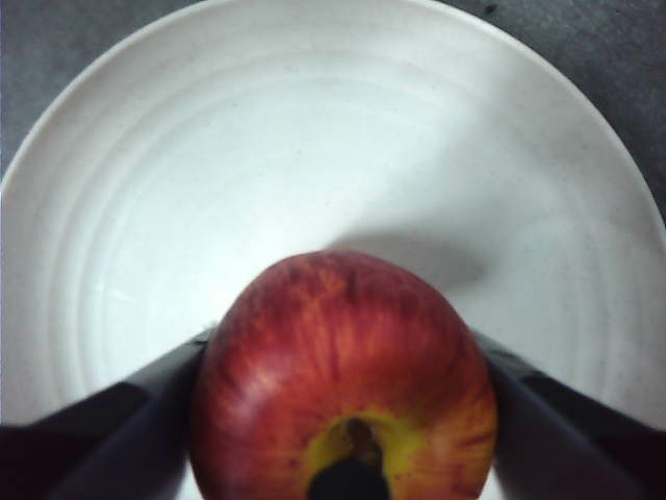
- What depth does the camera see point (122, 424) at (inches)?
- ~3.2 inches.
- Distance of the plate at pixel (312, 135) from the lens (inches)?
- ~5.7 inches.
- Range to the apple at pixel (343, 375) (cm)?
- ~8.3 centimetres.
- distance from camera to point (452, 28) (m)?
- ~0.123 metres.
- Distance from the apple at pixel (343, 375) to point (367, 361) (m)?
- ~0.005 metres.
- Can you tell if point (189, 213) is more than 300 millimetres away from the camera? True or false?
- False.
